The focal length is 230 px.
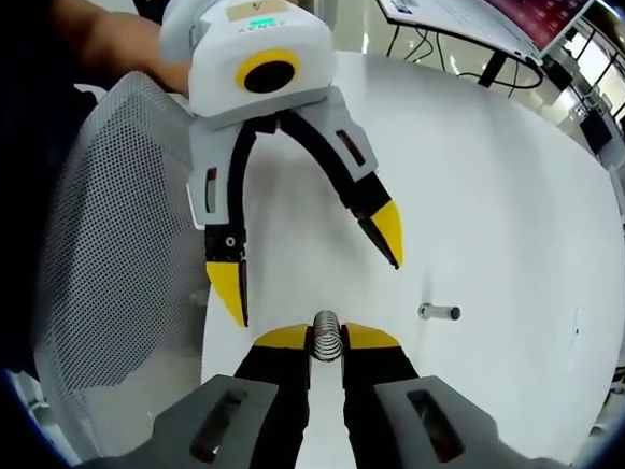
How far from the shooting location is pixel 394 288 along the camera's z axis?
20.7 centimetres

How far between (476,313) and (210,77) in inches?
11.56

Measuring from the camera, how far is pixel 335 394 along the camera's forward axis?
18.0cm

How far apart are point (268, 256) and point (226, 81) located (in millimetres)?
171

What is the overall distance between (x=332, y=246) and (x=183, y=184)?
177 mm

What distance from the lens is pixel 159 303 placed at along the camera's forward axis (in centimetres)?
20.4

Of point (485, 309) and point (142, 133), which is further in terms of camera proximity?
point (485, 309)

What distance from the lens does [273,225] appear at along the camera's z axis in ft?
0.755

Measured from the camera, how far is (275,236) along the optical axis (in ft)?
0.745

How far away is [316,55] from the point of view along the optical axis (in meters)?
0.074

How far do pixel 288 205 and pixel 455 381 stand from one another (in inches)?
10.56

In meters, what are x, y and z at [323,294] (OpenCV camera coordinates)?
(0.010, 0.056, 0.209)

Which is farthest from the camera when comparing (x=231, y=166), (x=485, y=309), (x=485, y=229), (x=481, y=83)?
(x=481, y=83)

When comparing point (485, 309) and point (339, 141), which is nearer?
point (339, 141)

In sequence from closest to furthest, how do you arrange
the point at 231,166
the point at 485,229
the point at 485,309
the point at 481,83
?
the point at 231,166 → the point at 485,309 → the point at 485,229 → the point at 481,83

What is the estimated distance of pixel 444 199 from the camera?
0.231 metres

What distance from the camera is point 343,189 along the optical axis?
0.143 meters

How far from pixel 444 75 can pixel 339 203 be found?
0.357 meters

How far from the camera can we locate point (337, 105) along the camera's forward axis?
126mm

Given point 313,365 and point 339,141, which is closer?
point 339,141

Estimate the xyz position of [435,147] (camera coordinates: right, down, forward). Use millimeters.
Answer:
(160, -112, 252)

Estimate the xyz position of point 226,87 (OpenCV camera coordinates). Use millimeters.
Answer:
(-36, -60, 75)

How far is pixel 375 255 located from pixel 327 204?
71 mm
